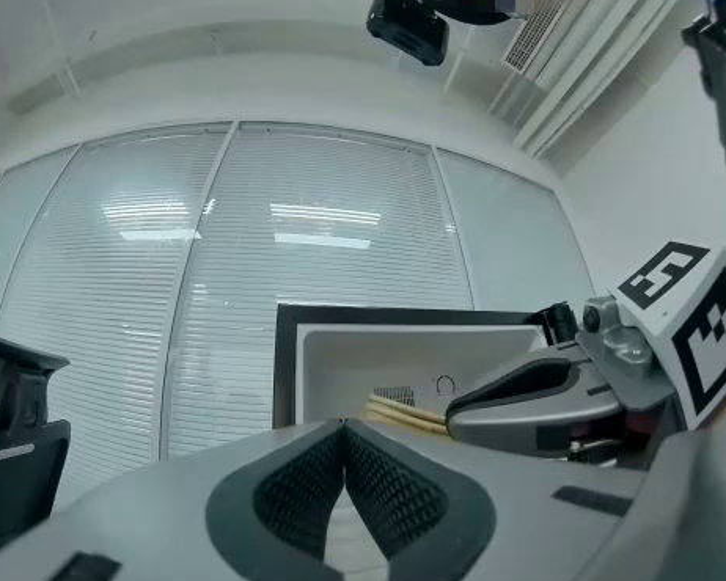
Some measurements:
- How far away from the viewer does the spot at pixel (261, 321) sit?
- 69.9 cm
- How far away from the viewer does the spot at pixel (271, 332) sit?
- 69.5 cm
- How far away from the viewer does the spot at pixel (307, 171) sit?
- 96.1 cm
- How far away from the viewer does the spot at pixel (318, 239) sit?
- 85.4 cm
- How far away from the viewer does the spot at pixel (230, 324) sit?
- 66.8 cm
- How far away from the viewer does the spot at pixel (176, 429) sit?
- 50.9 cm
